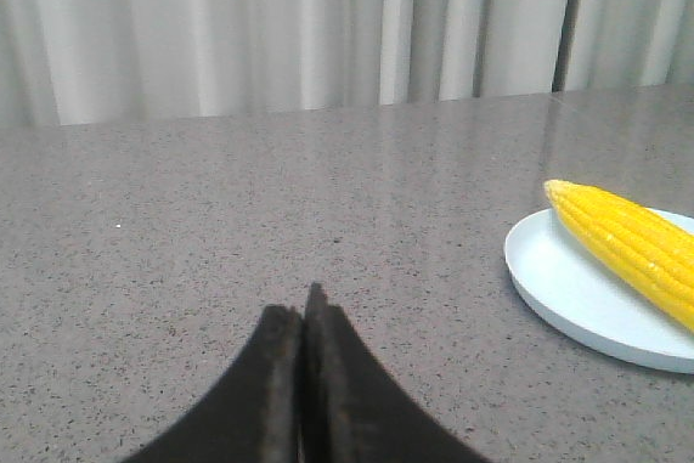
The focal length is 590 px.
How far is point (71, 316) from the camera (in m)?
0.405
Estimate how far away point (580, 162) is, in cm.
61.2
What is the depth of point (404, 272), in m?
0.440
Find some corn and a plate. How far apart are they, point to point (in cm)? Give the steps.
Corn: at (633, 240), depth ≈ 39.4 cm
Plate: at (563, 282), depth ≈ 41.9 cm
Offset across the image ≈ 4.7 cm
Depth offset = 41.9 − 39.4 = 2.5 cm
Distance = √(offset across the image² + depth offset²) = √(4.7² + 2.5²) = 5.3 cm
